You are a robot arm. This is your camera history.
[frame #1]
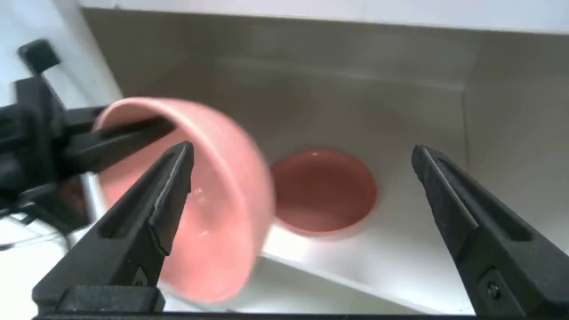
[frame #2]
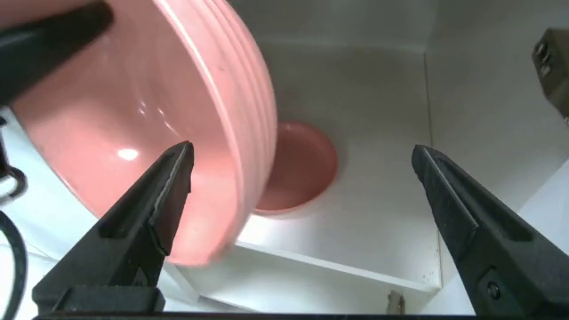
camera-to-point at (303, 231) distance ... 14.3 inches
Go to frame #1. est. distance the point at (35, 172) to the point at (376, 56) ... 25.0 inches
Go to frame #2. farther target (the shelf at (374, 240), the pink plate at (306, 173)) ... the pink plate
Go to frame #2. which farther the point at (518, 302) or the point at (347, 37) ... the point at (347, 37)
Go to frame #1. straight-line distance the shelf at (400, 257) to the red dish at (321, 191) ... 5.7 inches
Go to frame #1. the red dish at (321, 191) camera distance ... 17.9 inches
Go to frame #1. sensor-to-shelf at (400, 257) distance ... 14.8 inches
